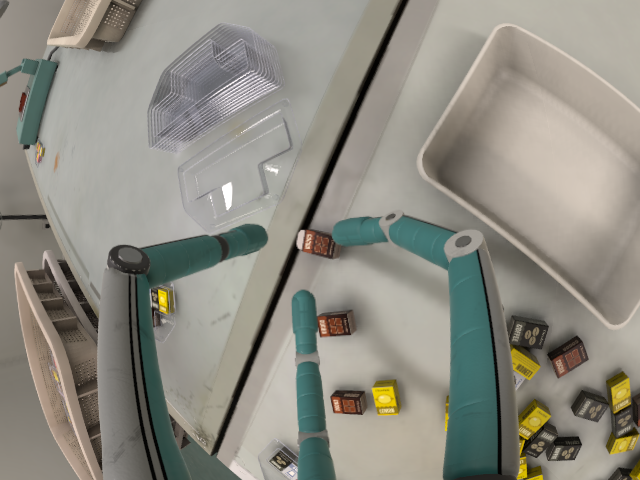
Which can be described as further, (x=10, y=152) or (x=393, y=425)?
(x=10, y=152)

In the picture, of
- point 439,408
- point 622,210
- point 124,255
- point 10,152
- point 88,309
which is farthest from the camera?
point 10,152

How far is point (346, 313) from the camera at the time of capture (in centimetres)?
20.8

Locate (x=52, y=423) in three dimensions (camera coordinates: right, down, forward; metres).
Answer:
(-0.831, 0.570, 0.552)

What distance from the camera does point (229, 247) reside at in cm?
13.4

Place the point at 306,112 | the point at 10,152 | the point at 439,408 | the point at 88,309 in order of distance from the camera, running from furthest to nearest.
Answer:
1. the point at 10,152
2. the point at 88,309
3. the point at 306,112
4. the point at 439,408

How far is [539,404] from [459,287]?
0.565 feet

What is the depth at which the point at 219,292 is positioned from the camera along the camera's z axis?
0.908ft

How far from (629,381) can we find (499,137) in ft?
0.683

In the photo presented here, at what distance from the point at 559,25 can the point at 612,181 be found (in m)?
0.121

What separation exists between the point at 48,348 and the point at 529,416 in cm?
98.9

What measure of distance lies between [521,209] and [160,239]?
0.348 meters

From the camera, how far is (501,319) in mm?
61

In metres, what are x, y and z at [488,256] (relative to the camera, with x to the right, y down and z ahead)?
(0.051, 0.005, 0.082)

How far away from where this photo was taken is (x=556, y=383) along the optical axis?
151 mm

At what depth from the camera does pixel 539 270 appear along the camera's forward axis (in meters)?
0.159

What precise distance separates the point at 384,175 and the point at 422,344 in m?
0.121

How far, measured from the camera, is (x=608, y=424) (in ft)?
0.410

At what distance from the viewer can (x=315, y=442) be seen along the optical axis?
0.374 feet

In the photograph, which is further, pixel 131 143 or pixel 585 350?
pixel 131 143

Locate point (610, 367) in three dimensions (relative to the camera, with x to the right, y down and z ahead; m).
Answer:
(0.206, 0.091, 0.130)

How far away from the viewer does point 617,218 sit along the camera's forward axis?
5.06 inches

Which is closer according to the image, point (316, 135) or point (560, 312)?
point (560, 312)
